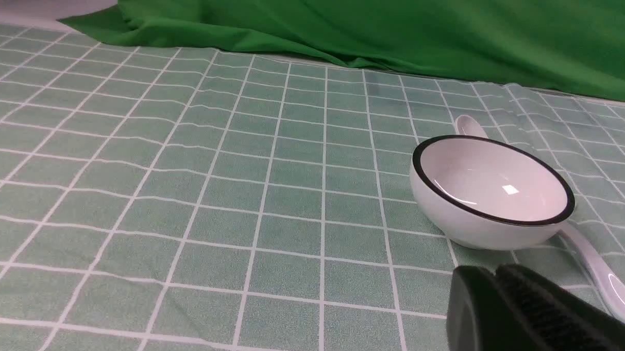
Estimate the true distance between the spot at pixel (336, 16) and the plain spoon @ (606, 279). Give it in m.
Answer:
roughly 0.431 meters
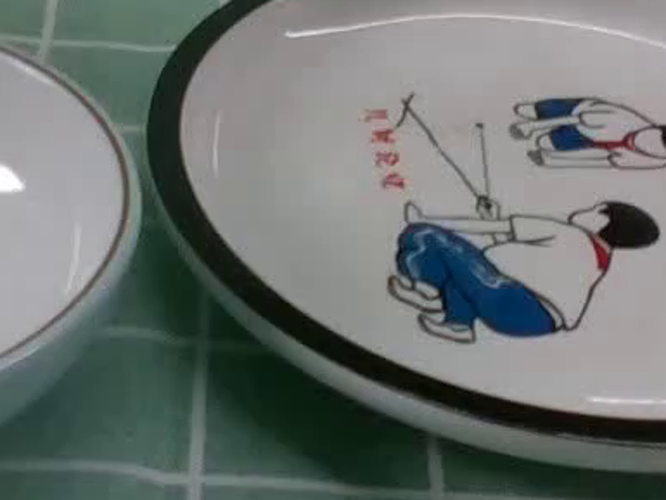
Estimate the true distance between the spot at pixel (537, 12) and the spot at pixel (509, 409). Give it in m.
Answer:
roughly 0.168 meters
